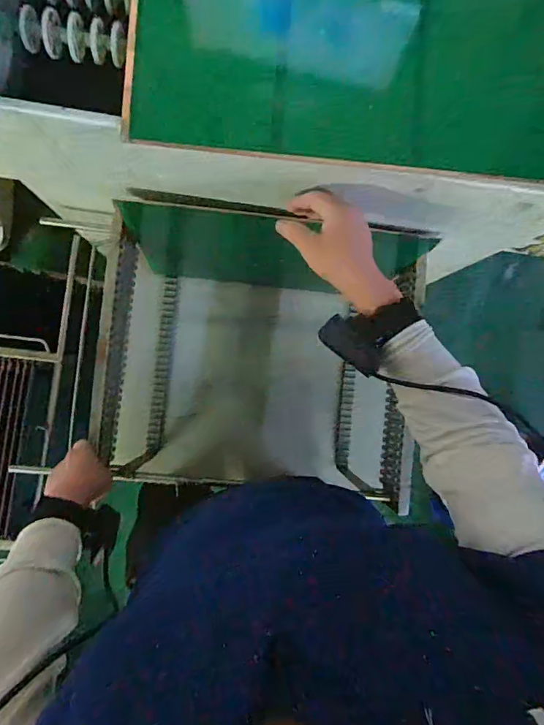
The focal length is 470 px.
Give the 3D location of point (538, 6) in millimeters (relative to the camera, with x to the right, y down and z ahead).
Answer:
(294, -394, 514)

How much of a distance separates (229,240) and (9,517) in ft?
2.28

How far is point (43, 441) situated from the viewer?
0.92m

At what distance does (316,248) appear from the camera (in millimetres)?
521

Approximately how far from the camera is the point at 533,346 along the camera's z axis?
4.048ft

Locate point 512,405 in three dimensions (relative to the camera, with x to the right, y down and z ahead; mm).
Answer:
(680, 121, 1313)

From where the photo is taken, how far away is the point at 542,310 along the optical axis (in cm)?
119.0

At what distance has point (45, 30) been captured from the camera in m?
0.47

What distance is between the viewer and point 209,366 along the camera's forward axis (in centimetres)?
97.4

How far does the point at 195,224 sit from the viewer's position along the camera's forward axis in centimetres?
95.5

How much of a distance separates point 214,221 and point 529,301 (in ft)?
2.79

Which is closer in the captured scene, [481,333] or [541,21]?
[541,21]

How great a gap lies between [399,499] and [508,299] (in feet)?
2.66

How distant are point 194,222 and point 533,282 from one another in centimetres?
87.9

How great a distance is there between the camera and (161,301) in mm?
943

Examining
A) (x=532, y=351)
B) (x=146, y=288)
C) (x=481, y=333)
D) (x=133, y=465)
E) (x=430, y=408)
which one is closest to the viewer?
(x=430, y=408)

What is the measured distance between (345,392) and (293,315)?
0.640 feet

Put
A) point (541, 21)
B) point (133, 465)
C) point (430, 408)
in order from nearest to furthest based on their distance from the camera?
point (430, 408)
point (541, 21)
point (133, 465)

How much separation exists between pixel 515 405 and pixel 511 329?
8.44 inches

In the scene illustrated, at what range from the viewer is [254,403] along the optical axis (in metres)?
0.98

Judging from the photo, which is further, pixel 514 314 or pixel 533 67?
pixel 514 314

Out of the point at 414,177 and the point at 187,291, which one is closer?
the point at 414,177

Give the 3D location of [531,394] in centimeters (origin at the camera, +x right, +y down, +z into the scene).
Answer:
(69.4, 8.5, 124.6)
